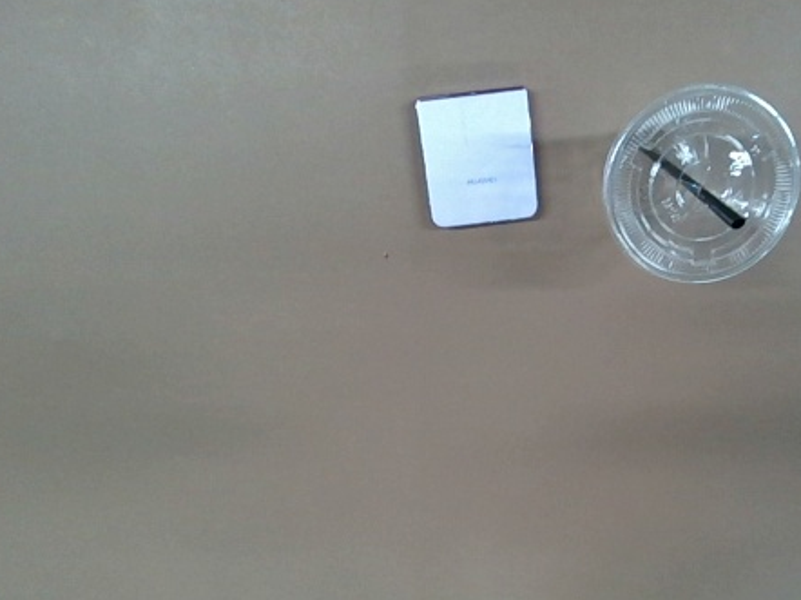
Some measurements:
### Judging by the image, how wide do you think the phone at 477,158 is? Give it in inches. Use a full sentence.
The real width of the phone at 477,158 is roughly 2.9 inches.

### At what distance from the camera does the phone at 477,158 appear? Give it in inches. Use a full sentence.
The z-distance from the camera to the phone at 477,158 is 18.7 inches.

